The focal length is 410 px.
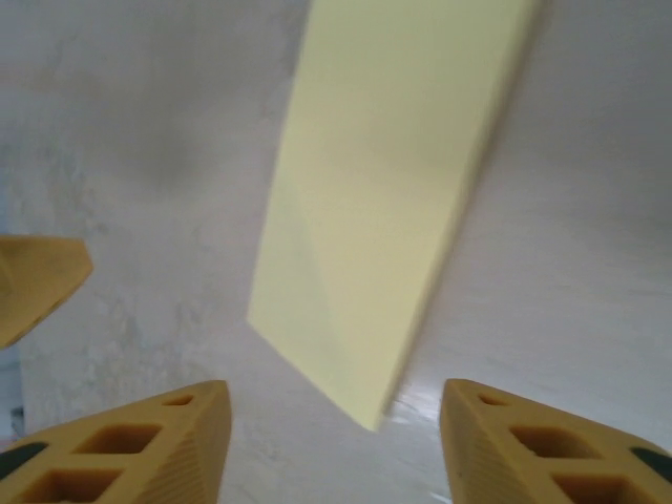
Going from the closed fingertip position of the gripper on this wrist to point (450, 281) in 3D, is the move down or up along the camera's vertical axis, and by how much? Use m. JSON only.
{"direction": "up", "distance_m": 0.021}

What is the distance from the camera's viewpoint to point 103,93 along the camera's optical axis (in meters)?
0.321

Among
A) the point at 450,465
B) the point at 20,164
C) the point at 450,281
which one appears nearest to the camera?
the point at 450,465

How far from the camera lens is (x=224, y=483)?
0.901 feet

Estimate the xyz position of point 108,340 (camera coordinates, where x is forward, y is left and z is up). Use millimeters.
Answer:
(364, 199, -81)

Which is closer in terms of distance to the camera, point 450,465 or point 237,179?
point 450,465

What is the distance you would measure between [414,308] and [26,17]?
1.561ft

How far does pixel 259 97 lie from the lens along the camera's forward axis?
0.215 metres

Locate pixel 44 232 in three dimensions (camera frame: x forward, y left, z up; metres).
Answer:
(0.438, 0.309, 0.018)

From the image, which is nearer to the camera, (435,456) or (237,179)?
(435,456)

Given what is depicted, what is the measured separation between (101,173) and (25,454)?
1.071ft

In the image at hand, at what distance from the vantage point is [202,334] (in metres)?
0.272

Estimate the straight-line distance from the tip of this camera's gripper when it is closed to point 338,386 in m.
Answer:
0.114

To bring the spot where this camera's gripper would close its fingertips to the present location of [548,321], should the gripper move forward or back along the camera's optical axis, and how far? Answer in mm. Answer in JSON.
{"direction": "forward", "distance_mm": 47}

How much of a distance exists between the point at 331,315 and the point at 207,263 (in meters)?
0.100

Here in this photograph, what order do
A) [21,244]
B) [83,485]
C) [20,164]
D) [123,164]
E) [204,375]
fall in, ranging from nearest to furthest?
1. [83,485]
2. [21,244]
3. [204,375]
4. [123,164]
5. [20,164]

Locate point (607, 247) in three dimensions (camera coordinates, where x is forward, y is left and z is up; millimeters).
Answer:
(128, -86, 1)

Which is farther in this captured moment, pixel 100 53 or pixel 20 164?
pixel 20 164

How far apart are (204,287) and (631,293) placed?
0.223 m

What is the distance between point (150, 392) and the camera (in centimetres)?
32.7

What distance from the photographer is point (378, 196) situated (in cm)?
17.8

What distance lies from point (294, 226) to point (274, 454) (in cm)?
13.5

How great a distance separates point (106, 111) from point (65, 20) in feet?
0.342

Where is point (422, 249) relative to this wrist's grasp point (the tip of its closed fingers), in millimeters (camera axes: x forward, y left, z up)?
(74, -35, 34)

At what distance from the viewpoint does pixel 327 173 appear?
0.193 metres

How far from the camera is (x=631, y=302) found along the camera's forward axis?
12.6cm

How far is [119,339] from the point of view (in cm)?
35.2
